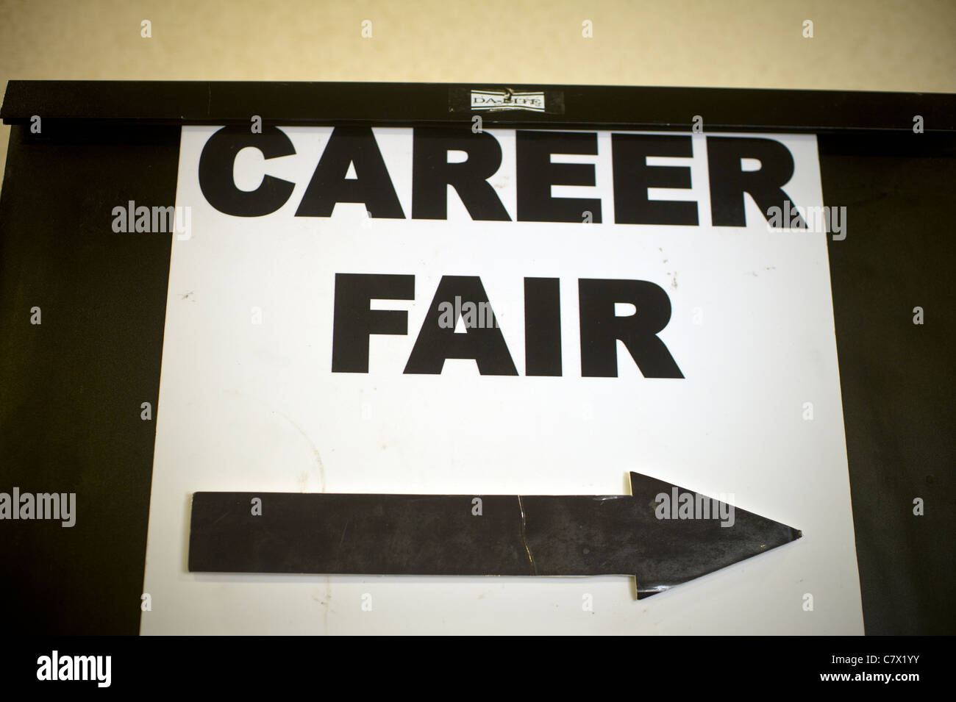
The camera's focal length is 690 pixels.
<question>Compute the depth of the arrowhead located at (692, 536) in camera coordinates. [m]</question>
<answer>Relative to the camera, the arrowhead located at (692, 536) sits at a depth of 0.634 metres.</answer>
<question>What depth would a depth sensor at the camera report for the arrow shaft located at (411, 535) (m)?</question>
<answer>In camera coordinates, the arrow shaft located at (411, 535) has a depth of 0.624 metres.</answer>
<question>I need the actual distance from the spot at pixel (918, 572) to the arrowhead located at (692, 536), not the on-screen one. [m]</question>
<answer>The direct distance between the spot at pixel (918, 572) and the arrowhead located at (692, 536) works out to 0.217 metres.</answer>
